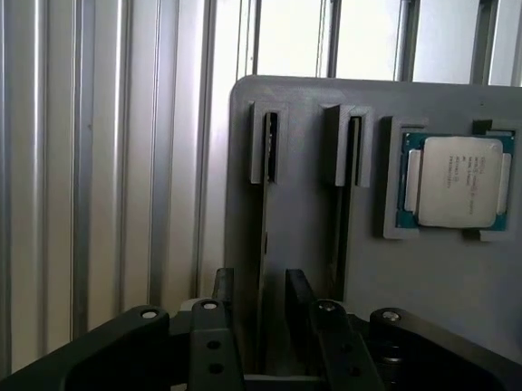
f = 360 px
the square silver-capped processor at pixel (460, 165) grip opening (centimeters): 3.7
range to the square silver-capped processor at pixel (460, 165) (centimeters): 16.2
